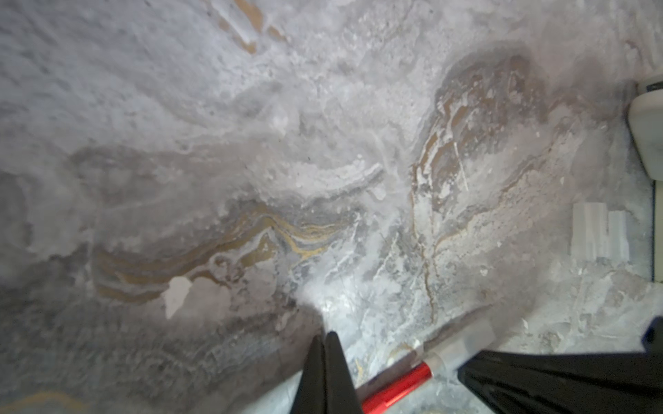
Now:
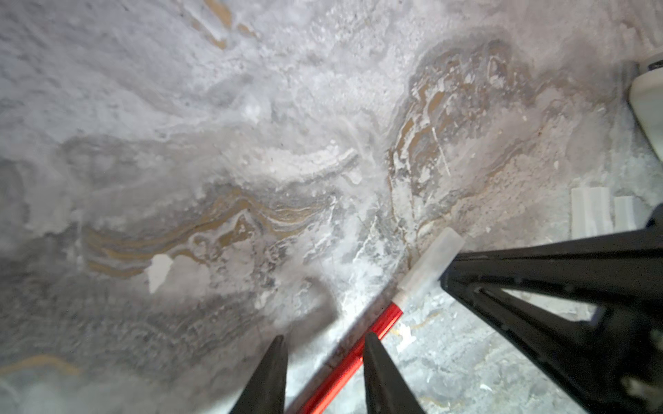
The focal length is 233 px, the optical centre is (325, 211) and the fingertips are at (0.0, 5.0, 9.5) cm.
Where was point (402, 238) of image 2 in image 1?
[420, 254]
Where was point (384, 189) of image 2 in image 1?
[407, 205]
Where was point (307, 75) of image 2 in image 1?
[337, 85]
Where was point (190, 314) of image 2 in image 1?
[208, 339]
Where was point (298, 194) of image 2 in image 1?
[323, 211]
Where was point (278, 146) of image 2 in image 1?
[305, 160]
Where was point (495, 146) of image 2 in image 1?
[510, 161]
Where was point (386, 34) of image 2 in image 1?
[416, 44]
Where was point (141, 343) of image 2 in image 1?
[155, 373]
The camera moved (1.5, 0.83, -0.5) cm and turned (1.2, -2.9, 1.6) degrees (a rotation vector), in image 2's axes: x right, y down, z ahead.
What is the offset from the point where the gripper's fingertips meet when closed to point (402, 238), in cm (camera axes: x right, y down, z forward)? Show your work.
Same point in image 1: (420, 254)
Lens distortion: small
Corrected for the turn = (420, 254) rotated by (-1.2, 2.9, -1.6) degrees = (436, 257)
Shift in x = 436 - 402 = 34 px
Pixels from centre = 436 - 325 = 111 px
Depth = (focal length × move right - pixels from centre × move ahead) / shift = (233 × 1.5 - 111 × (-0.5)) / 34 = (349.5 - (-55.5)) / 34 = 405 / 34 = 11.9 cm
Right of the camera = (x - centre x) × depth / focal length = (402 - 325) × 11.9 / 233 = 3.9 cm
Down from the camera = (y - centre y) × depth / focal length = (238 - 211) × 11.9 / 233 = 1.4 cm
From the fingertips = (right, down, depth) - fingertips = (3.9, 1.4, 11.9) - (0.0, 5.0, 9.5) = (3.9, -3.6, 2.4) cm
If I closed now, would that point be between the fingertips? no
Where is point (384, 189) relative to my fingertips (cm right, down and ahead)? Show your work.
Same point in image 1: (407, 205)
Lens distortion: small
Corrected for the turn = (407, 205) rotated by (-1.2, 2.9, -1.6) degrees = (420, 207)
Shift in x = 420 - 384 = 36 px
Pixels from centre = 420 - 325 = 95 px
Depth = (focal length × move right - pixels from centre × move ahead) / shift = (233 × 1.5 - 95 × (-0.5)) / 36 = (349.5 - (-47.5)) / 36 = 397 / 36 = 11.0 cm
Right of the camera = (x - centre x) × depth / focal length = (384 - 325) × 11.0 / 233 = 2.8 cm
Down from the camera = (y - centre y) × depth / focal length = (189 - 211) × 11.0 / 233 = -1.0 cm
From the fingertips = (right, down, depth) - fingertips = (2.8, -1.0, 11.0) - (0.0, 5.0, 9.5) = (2.8, -6.0, 1.5) cm
If I closed now, would that point be between the fingertips? no
